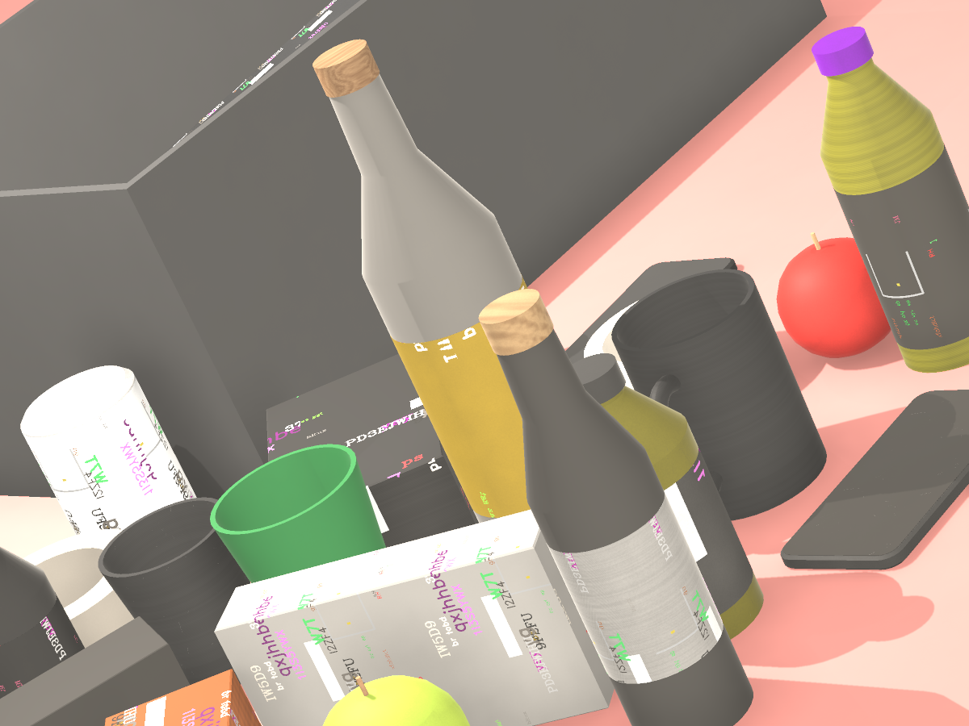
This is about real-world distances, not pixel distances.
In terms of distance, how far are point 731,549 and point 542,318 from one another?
204 millimetres

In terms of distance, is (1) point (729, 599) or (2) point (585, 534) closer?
(2) point (585, 534)

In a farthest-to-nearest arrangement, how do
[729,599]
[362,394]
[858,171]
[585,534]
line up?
[362,394] > [858,171] > [729,599] > [585,534]

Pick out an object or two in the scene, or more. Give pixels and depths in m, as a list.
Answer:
- cup [177,581]: 1.879 m
- bottle [433,283]: 1.810 m

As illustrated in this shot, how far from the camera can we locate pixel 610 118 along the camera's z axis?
7.549ft

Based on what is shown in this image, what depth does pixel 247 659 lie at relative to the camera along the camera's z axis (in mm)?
1761

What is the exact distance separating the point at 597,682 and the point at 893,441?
0.737 ft

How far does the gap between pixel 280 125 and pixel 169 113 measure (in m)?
0.46

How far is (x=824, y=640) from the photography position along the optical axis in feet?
5.59

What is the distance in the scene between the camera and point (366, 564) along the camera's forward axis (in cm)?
175.3

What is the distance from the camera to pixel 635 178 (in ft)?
7.60

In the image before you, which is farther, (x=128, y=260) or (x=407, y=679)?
(x=128, y=260)

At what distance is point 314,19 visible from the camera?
2435 mm

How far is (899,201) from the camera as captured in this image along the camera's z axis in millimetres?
1861

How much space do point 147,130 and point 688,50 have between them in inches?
16.52

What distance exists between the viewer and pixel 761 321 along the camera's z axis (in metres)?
1.83

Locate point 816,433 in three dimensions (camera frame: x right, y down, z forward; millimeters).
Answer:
(175, 37, 1866)

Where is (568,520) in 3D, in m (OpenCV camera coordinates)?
(0.039, 0.072, 1.620)
